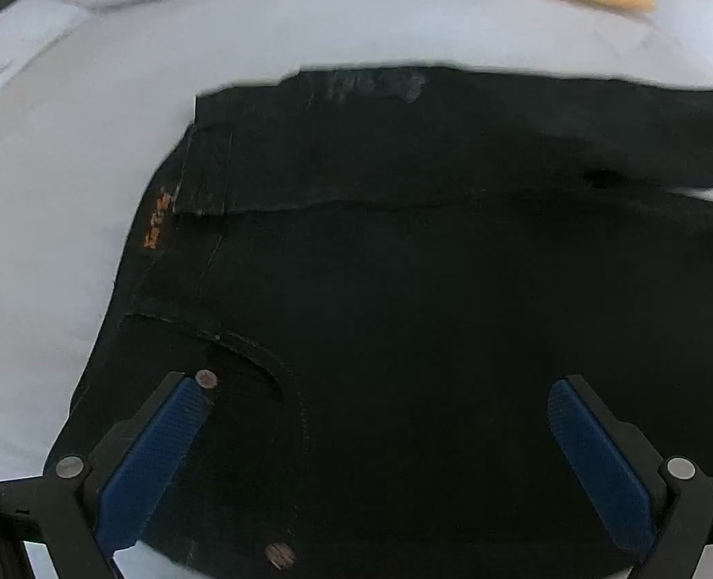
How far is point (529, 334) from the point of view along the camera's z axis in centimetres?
21.0

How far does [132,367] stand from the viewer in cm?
19.5

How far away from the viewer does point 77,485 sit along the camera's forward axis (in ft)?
0.217

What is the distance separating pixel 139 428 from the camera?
89 mm

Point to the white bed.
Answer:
(9,240)

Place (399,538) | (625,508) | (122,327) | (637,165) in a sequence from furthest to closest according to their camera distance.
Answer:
1. (637,165)
2. (122,327)
3. (399,538)
4. (625,508)

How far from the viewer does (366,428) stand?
0.185 meters

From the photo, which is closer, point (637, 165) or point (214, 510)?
point (214, 510)

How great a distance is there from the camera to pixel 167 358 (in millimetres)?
202

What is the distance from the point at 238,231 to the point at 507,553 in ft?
0.759

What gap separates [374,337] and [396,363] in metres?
0.018

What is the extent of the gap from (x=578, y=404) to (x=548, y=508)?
0.308ft

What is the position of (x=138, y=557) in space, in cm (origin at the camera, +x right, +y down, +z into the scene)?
(-10.2, 12.5, 14.9)

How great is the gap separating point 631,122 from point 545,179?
0.175 metres

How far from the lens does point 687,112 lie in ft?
1.185

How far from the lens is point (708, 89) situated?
0.428 metres

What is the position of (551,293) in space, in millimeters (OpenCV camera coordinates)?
(110, 4, 224)

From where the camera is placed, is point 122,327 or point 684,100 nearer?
point 122,327
